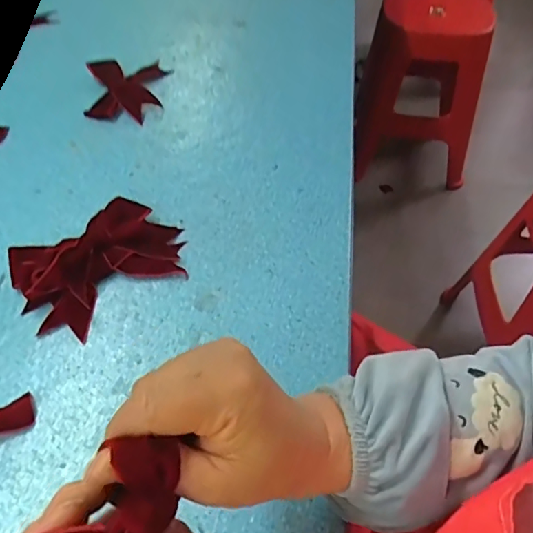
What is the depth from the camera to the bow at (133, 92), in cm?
64.3
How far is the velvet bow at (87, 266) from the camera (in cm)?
45.3
